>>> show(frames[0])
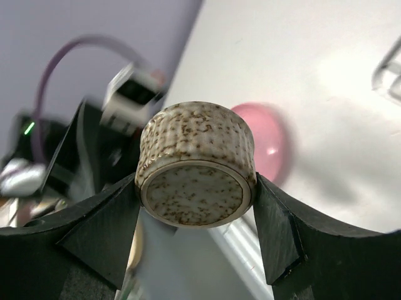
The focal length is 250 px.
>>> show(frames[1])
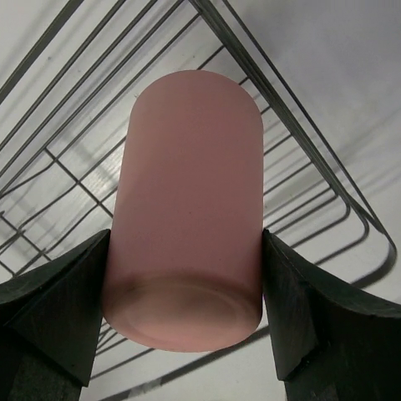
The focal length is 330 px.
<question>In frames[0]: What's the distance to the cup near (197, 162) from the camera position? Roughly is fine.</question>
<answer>About 11 centimeters.</answer>
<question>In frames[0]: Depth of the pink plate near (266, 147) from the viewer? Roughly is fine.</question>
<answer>Roughly 50 centimeters from the viewpoint.</answer>
